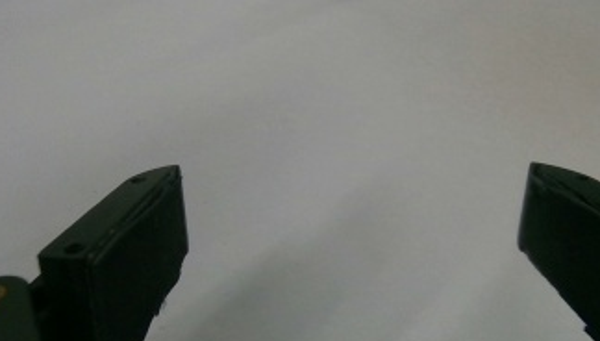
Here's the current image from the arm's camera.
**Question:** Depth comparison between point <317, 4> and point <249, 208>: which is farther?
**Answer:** point <317, 4>

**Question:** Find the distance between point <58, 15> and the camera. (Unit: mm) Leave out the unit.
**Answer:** 203

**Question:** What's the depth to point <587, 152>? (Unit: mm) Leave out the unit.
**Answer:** 187

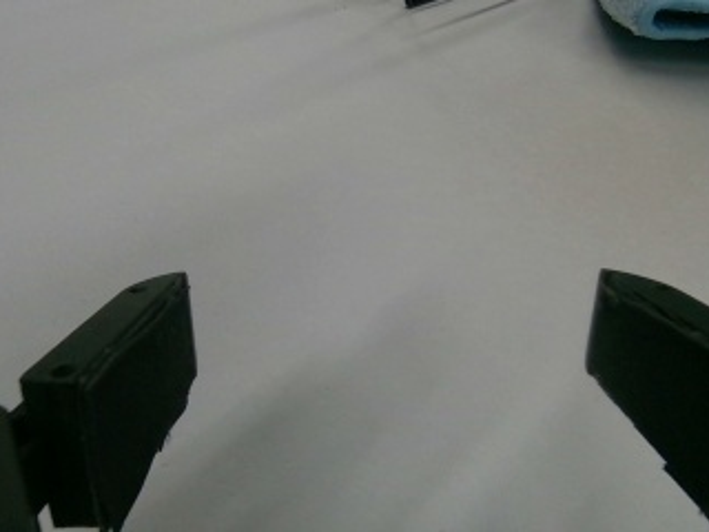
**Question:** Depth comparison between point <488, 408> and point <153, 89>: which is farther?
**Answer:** point <153, 89>

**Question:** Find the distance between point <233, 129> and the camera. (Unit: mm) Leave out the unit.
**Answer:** 199

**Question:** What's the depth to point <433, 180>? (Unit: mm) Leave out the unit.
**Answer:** 197

